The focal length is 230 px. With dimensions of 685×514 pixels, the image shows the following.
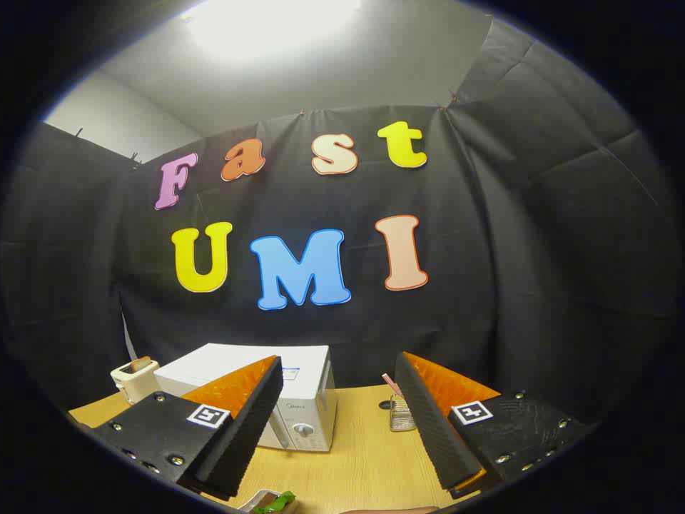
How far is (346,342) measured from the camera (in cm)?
75.5

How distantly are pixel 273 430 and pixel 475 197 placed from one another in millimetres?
927

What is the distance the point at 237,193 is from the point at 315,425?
0.901 meters

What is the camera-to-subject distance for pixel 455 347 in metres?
0.677

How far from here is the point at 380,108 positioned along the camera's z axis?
848 millimetres

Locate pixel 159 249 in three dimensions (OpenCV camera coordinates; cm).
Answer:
(-81.8, -4.9, 81.3)

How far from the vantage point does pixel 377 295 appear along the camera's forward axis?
29.91 inches

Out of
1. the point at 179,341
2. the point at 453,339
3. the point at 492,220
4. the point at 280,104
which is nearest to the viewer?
the point at 492,220

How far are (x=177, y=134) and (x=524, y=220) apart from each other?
268.3 cm

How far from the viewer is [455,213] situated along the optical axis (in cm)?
71.5

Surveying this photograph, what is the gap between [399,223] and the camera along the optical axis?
2.519 feet

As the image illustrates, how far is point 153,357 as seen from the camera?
76.1cm

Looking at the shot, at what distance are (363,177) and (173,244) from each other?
2.782 feet

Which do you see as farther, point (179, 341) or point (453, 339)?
point (179, 341)

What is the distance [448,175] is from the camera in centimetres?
74.1

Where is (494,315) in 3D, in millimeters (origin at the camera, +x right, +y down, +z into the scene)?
(483, 205, 606)

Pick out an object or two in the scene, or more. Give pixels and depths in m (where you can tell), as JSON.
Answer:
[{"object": "counter", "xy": [362, 457]}, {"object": "food", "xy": [273, 502]}, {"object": "microwave", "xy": [308, 411], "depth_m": 0.310}]

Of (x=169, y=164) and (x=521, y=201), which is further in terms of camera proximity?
(x=169, y=164)
